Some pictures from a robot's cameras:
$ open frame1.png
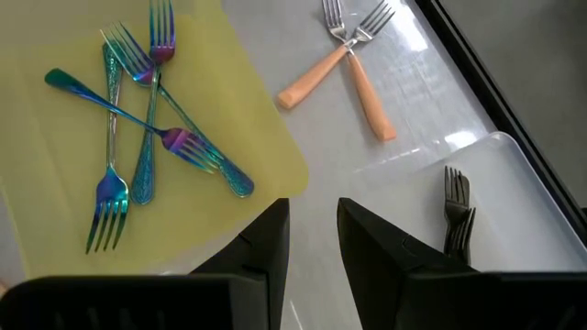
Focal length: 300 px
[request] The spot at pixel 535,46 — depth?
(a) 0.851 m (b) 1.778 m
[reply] (b)
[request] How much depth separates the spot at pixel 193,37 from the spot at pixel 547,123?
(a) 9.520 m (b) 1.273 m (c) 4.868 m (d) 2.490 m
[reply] (b)
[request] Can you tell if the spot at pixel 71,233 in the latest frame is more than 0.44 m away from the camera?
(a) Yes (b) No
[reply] (b)
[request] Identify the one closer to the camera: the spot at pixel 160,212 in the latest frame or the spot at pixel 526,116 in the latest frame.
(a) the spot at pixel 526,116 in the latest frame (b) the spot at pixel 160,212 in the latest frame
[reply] (b)
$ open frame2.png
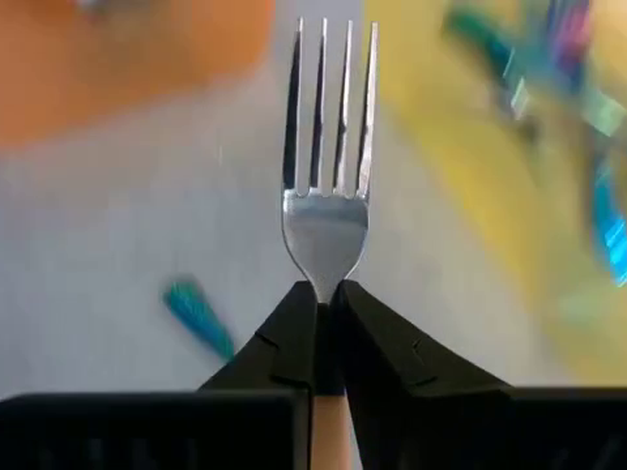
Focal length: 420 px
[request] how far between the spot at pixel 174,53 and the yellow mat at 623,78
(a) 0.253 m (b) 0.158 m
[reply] (a)
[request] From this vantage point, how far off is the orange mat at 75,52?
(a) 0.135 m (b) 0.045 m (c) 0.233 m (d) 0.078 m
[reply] (c)
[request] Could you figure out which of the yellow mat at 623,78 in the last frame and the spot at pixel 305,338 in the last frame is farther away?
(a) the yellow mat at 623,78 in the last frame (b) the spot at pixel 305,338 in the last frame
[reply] (a)
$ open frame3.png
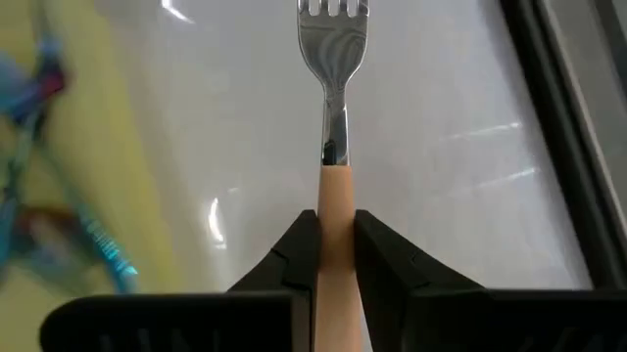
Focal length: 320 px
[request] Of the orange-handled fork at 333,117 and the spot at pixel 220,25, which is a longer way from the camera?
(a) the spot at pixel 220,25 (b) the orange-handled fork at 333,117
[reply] (a)
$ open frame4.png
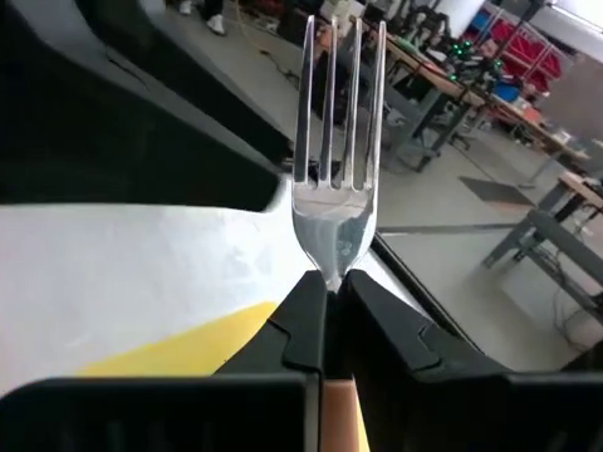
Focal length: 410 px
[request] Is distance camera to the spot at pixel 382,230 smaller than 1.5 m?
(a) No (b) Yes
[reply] (a)
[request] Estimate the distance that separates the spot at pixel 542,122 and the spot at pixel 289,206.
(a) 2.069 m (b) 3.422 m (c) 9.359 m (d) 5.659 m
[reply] (d)
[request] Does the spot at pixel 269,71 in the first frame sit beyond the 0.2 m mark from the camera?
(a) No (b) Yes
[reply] (b)
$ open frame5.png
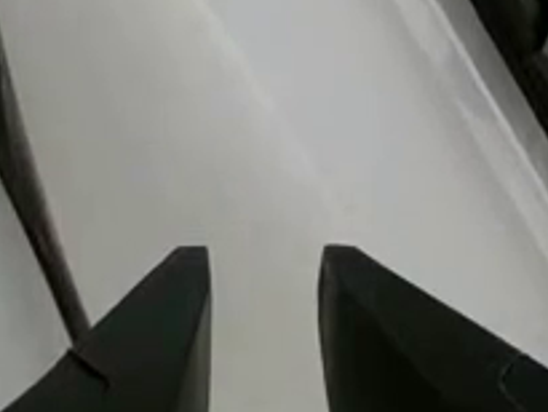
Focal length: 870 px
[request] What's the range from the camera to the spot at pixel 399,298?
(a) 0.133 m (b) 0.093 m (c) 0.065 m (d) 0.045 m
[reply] (b)
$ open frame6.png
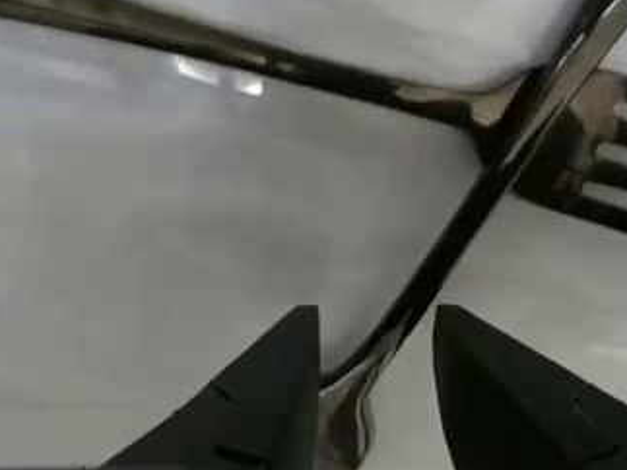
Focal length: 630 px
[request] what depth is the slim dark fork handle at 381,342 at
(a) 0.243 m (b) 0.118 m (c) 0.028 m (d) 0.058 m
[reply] (b)
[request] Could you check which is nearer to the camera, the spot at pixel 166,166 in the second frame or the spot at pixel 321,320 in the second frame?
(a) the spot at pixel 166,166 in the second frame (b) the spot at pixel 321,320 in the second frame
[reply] (b)
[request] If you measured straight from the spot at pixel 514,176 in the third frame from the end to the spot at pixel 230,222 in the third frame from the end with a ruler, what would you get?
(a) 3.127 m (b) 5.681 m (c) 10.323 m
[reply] (b)
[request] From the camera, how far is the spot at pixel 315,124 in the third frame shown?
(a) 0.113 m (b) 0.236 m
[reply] (b)
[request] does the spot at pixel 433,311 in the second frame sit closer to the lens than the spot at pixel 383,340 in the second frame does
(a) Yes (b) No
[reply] (b)
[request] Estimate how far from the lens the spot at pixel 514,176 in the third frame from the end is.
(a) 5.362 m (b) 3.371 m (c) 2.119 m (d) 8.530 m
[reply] (a)
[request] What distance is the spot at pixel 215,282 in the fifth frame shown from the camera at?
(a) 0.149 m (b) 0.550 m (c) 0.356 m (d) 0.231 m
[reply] (d)
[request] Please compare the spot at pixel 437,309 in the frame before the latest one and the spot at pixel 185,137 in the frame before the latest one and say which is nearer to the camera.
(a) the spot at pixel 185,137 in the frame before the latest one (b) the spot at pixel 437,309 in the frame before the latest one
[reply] (b)
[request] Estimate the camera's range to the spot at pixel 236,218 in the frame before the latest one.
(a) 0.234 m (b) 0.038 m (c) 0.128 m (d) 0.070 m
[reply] (a)
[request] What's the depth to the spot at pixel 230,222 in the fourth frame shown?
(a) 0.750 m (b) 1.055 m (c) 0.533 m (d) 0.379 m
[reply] (c)
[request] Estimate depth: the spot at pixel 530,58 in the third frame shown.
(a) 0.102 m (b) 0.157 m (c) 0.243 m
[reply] (c)
